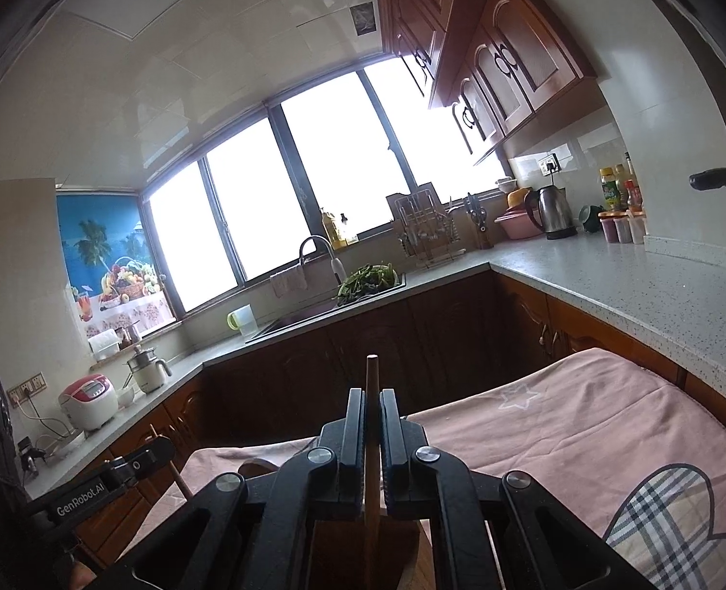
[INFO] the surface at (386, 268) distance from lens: 1.40 metres
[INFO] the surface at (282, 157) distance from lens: 1.83 metres
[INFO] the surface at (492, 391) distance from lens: 0.39 metres
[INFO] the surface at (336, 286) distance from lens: 1.70 metres
